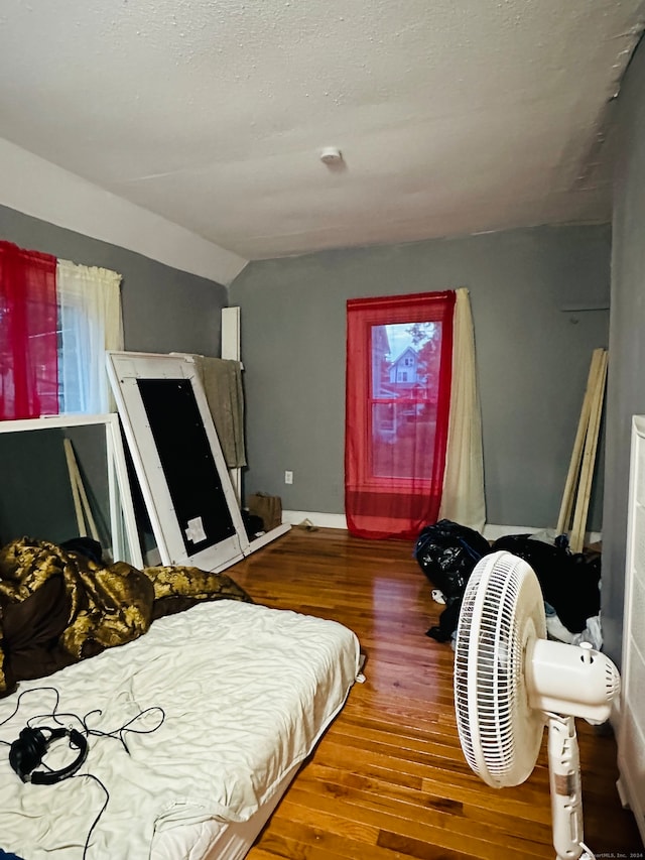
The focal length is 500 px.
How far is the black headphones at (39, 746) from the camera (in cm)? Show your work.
Opposite edges: (8, 755), (87, 755)
Physical span ≈ 21.3 cm
Span in the image = 87 - 8 = 79 px
Depth = focal length * physical span / span in the image = 500 * 21.3 / 79 = 134.8 cm
